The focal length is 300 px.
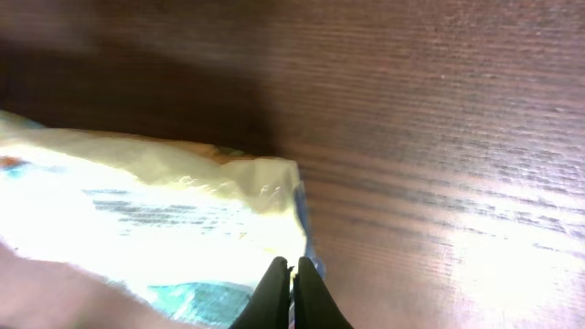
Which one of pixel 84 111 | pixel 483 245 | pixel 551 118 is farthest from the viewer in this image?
pixel 84 111

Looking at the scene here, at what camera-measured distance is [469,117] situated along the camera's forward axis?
0.360 ft

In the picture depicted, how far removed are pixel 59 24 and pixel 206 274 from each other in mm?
138

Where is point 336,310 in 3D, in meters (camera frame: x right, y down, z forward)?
(0.010, 0.031, 0.062)

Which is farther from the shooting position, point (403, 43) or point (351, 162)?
point (351, 162)

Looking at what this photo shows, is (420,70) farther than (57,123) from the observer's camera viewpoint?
No

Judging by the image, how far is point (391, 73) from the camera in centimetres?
11.0

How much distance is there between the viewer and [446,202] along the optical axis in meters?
0.127

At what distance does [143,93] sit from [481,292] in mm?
193

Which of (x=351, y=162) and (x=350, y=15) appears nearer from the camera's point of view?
(x=350, y=15)

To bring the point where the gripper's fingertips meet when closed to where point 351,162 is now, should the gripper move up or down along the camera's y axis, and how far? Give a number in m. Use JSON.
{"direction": "up", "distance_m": 0.035}

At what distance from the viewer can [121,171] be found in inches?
4.27

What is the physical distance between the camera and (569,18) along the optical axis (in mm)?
89

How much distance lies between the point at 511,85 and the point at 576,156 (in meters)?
0.036

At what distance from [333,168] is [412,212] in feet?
0.135

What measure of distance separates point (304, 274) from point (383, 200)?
0.071m

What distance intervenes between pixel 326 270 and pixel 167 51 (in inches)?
5.42

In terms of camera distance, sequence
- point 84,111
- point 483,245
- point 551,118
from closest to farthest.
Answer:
point 551,118 < point 483,245 < point 84,111

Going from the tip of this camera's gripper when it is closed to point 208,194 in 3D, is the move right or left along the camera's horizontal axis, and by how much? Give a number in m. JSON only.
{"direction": "left", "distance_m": 0.027}

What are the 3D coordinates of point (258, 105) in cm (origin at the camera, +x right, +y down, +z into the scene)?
(-1.4, -2.6, 13.2)

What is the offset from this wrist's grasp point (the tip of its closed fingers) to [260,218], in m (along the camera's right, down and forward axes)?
(-0.010, -0.017, 0.003)

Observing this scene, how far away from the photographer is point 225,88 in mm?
132

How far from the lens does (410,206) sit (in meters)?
0.133

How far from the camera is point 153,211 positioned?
0.116m

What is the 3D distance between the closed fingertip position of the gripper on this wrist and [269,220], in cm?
1.8

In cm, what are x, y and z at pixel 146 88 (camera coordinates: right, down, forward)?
(-7.0, -3.7, 14.4)

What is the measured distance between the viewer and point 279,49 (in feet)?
0.387
